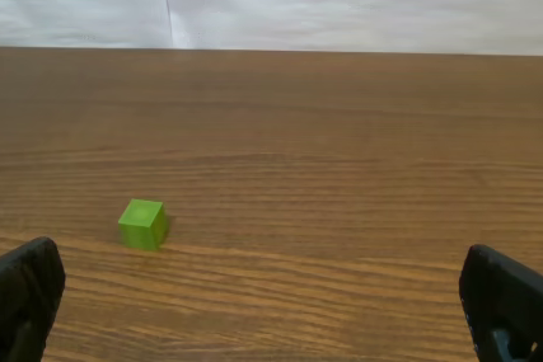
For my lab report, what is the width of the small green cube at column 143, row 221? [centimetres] Close to 3.6 centimetres.
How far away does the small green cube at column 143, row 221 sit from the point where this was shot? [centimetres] Its depth is about 31.4 centimetres.
